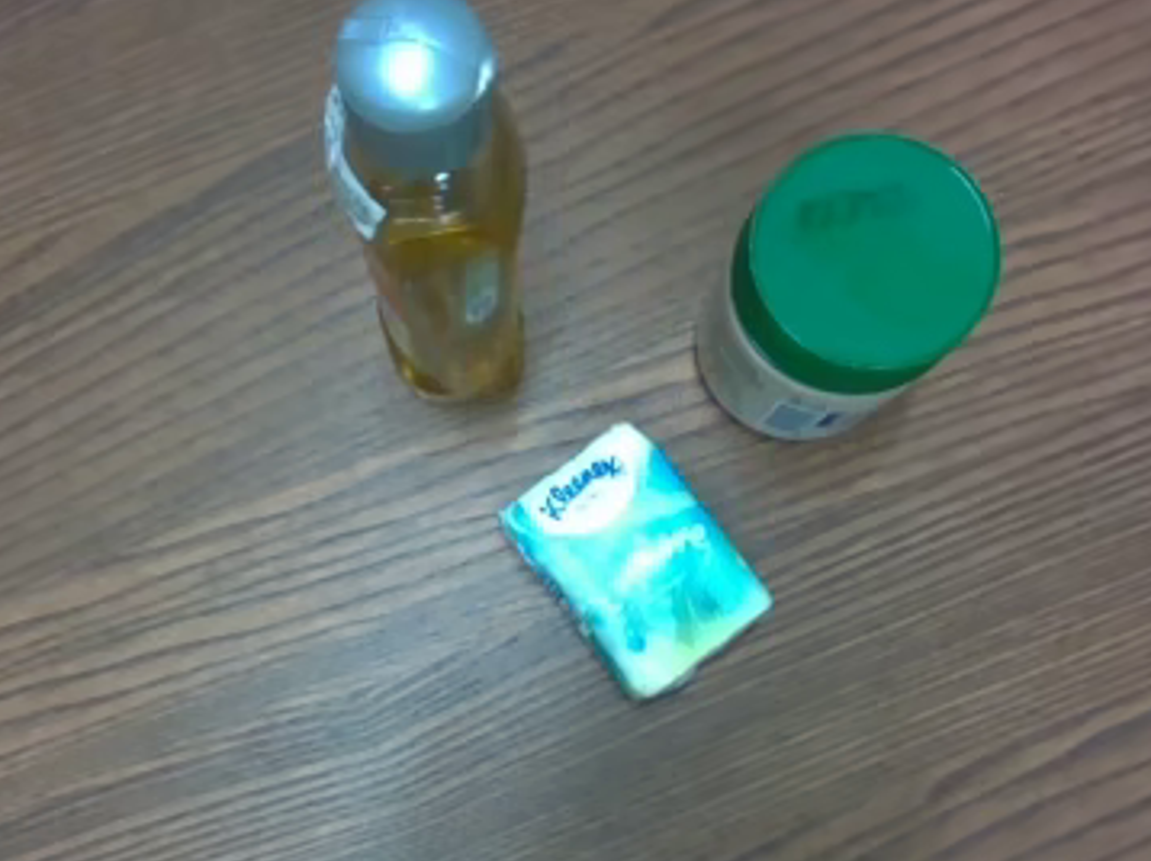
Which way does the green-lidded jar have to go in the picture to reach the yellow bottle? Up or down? up
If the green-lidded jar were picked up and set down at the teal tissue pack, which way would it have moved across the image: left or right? left
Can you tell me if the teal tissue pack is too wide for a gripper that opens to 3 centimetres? yep
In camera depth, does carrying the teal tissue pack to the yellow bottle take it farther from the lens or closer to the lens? closer
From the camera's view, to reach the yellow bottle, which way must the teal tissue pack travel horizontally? left
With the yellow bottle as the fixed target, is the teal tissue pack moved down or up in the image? up
